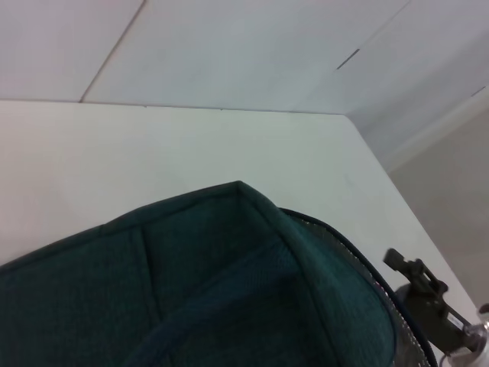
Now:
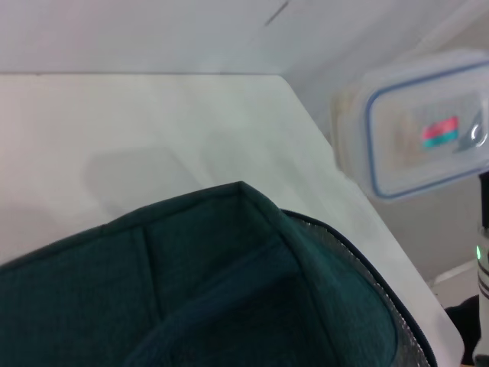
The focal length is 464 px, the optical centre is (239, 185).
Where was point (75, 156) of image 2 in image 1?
[171, 178]
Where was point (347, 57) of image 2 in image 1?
[411, 101]
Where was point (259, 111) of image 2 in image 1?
[326, 147]
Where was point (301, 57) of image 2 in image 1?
[367, 99]
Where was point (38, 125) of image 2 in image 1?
[144, 150]
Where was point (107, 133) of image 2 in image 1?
[196, 160]
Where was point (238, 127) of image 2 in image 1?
[307, 161]
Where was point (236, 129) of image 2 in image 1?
[305, 163]
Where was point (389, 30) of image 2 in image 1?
[453, 76]
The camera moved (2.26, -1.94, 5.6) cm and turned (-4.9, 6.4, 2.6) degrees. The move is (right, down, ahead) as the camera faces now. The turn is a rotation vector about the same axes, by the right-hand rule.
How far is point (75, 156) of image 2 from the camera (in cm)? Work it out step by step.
Match in image 1: (171, 178)
Lens distortion: small
With the camera's turn undone = (171, 178) rotated by (4.9, -6.4, -2.6) degrees = (115, 142)
Shift in x = 115 − 75 = 40 px
Pixels from centre = 115 − 239 = -124 px
Depth = (focal length × move right − pixels from centre × move ahead) ÷ shift = (464 × 2.26 − (-124) × 5.6) ÷ 40 = (1048.64 − (-694.4)) ÷ 40 = 1743.04 ÷ 40 = 43.6 cm
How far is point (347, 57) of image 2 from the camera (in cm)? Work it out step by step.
Match in image 1: (411, 101)
Lens distortion: small
With the camera's turn undone = (411, 101) rotated by (4.9, -6.4, -2.6) degrees = (352, 56)
Shift in x = 352 − 347 = 5 px, too small to triangulate
Estimated depth ≈ 98.8 cm
